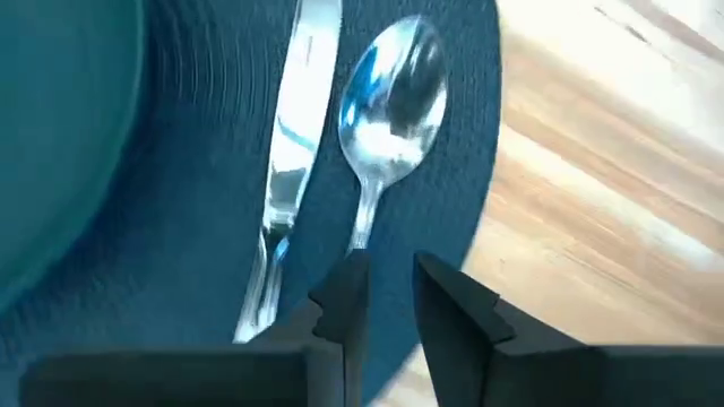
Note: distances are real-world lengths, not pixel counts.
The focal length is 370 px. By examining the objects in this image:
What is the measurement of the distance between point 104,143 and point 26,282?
58mm

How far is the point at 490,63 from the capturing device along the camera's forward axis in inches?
6.10

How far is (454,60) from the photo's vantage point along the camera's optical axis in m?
0.151

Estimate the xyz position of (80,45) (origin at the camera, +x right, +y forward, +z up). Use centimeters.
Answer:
(-9.9, 12.9, 5.6)

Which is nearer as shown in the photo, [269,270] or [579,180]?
[269,270]

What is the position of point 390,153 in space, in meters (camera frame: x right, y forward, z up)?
(0.012, 0.145, 0.020)

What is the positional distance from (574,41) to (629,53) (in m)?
0.029

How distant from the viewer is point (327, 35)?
14.2 centimetres

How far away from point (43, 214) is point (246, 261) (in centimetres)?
7.3

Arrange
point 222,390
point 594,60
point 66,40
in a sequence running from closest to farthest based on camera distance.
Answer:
point 222,390, point 66,40, point 594,60

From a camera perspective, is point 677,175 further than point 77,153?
Yes

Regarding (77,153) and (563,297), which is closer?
(77,153)

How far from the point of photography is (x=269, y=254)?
145 millimetres

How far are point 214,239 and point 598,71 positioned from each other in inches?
7.28

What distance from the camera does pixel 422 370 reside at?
162 millimetres

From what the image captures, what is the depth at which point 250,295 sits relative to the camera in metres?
0.145

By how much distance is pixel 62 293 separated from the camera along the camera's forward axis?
0.136 metres

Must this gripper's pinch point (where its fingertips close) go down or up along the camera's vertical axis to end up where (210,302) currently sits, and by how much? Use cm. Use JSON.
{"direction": "down", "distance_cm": 2.0}

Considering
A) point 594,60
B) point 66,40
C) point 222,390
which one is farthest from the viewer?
point 594,60

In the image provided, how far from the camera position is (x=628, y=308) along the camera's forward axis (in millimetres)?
180

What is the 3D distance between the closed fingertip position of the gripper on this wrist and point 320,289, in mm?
39

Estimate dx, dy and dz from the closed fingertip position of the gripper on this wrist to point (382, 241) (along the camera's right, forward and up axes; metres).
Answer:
(-0.001, 0.043, 0.003)

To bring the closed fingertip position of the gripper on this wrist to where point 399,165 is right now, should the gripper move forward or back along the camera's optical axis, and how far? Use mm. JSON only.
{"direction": "forward", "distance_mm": 38}

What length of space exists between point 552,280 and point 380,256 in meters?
0.086

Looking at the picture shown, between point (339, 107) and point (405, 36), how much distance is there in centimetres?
3.8

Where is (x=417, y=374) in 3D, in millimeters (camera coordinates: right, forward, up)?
(26, 162, -75)

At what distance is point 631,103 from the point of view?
173mm
